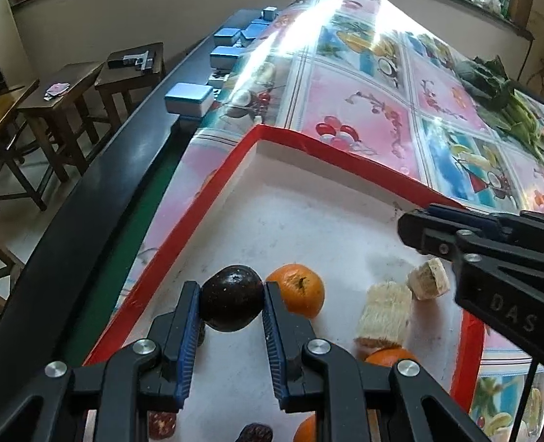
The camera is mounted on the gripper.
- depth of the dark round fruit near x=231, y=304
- About 4.3 in.
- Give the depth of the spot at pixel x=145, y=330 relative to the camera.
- About 6.1 in.
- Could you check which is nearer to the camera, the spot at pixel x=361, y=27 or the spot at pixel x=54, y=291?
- The spot at pixel x=54, y=291.
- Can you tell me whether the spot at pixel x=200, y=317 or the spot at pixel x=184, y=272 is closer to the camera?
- The spot at pixel x=200, y=317.
